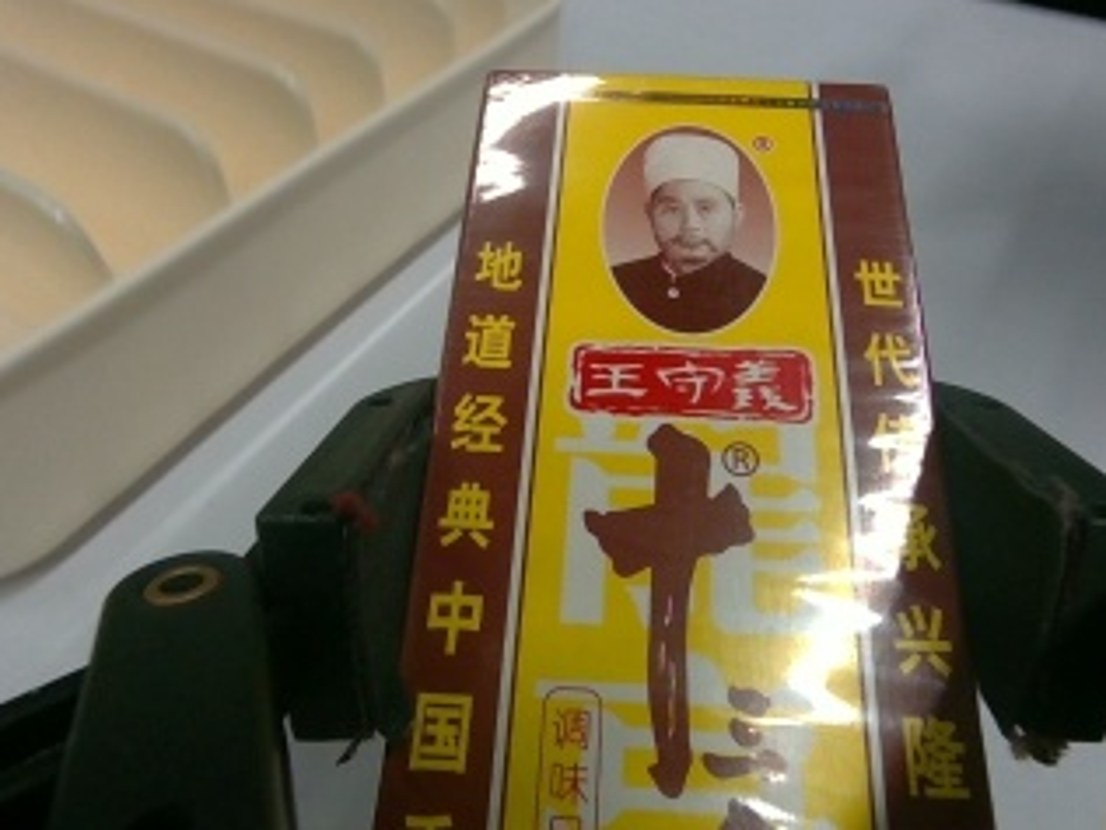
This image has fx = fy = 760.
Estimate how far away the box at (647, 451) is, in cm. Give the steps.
Actual size: about 5.1 cm
Endpoints: (436, 447), (932, 458)
Size in pixels = sqrt((932 - 436)^2 + (458 - 447)^2) = 496 px
Depth = focal length * actual size / size in pixels = 760 * 5.1 / 496 = 7.8 cm
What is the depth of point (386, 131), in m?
0.173
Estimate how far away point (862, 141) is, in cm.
9.1
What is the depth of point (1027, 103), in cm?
29.2
